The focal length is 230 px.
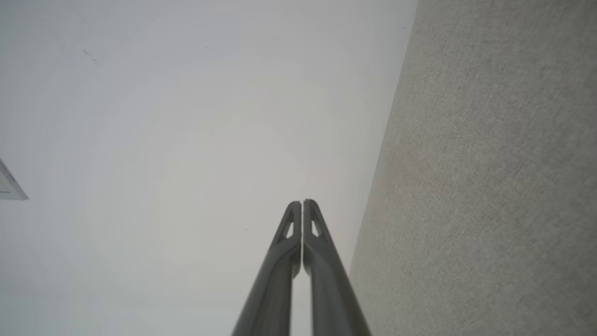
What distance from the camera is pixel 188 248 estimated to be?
29.84 inches

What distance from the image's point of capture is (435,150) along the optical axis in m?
0.235

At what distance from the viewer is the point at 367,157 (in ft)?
2.107

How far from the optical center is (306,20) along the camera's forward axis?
480 mm

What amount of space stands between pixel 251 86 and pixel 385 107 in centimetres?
32.5

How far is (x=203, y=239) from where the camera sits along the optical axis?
0.740 metres

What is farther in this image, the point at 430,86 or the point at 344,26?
the point at 344,26

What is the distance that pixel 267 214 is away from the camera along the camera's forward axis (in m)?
0.703

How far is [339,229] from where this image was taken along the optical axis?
0.769 m

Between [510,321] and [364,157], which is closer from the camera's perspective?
[510,321]

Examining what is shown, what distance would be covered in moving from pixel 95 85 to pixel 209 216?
0.421 m

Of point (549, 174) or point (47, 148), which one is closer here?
point (549, 174)

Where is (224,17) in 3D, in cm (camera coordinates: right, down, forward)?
(-14.6, -29.6, 45.6)

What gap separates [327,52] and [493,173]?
0.440 meters

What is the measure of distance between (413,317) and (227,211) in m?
0.551

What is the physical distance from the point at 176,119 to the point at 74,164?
1.033 feet

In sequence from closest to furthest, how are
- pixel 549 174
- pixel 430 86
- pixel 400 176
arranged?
1. pixel 549 174
2. pixel 430 86
3. pixel 400 176

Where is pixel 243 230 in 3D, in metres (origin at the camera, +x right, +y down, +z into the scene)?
(-0.172, 0.198, 0.726)

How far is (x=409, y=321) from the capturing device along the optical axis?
0.270 metres

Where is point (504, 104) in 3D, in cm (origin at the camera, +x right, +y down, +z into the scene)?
(14.3, -4.4, 15.8)

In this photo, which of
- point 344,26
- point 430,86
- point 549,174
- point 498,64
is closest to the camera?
point 549,174

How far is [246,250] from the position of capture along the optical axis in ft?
2.547

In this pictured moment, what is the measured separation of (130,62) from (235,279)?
0.745m
